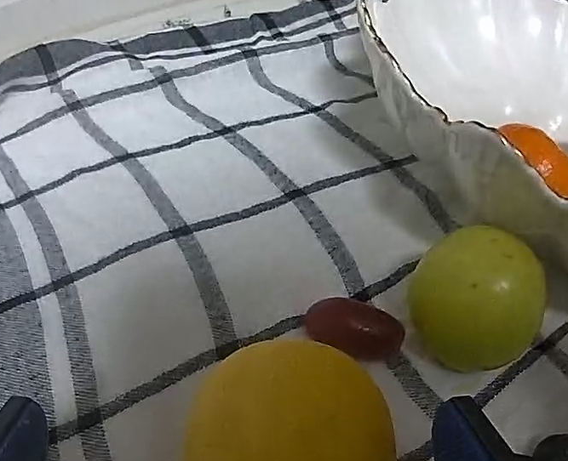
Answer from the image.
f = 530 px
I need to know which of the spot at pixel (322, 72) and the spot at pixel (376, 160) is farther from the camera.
The spot at pixel (322, 72)
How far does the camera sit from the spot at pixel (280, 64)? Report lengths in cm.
32.2cm
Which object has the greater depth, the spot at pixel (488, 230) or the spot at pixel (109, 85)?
The spot at pixel (109, 85)
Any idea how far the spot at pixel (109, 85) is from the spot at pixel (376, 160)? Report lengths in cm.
16.6cm
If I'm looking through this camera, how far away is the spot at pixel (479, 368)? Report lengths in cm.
16.4cm
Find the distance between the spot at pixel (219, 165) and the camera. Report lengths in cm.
25.1cm
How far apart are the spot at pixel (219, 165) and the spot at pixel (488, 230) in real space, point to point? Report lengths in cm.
13.4cm
